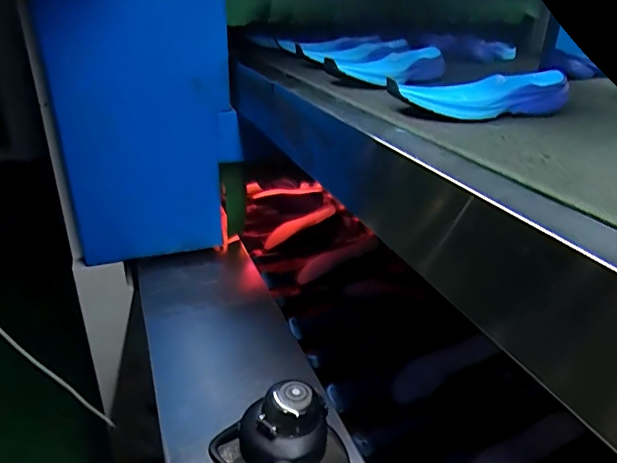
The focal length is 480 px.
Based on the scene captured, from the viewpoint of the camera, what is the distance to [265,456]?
1.322 ft

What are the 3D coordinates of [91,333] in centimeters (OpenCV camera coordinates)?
(-43.0, 20.2, 95.7)

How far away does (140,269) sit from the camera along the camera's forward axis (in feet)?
3.037

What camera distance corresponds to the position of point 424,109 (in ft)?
1.809

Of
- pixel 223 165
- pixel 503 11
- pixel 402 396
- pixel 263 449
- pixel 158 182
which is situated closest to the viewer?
pixel 263 449

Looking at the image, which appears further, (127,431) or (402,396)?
(127,431)

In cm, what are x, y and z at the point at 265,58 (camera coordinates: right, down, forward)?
(-8.7, -35.2, 98.7)

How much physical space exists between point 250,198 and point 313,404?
883 mm

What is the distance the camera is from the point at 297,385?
42.1cm

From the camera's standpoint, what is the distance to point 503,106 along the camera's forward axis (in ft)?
1.845

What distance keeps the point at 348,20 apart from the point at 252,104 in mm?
375

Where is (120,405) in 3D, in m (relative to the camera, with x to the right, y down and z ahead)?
(-0.388, 0.359, 1.001)

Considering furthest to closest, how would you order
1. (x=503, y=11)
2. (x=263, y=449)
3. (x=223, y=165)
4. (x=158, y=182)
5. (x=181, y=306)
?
(x=503, y=11), (x=158, y=182), (x=223, y=165), (x=181, y=306), (x=263, y=449)

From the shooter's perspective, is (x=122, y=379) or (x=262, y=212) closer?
(x=122, y=379)

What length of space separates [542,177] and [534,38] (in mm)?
993

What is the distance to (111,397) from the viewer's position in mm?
999

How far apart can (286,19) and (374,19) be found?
0.250 metres

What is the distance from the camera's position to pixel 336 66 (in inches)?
27.35

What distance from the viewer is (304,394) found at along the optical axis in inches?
16.44

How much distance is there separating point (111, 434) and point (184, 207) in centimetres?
51.5

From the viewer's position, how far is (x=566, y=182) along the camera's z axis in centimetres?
37.1

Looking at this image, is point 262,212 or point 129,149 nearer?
point 129,149

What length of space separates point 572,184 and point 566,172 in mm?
29
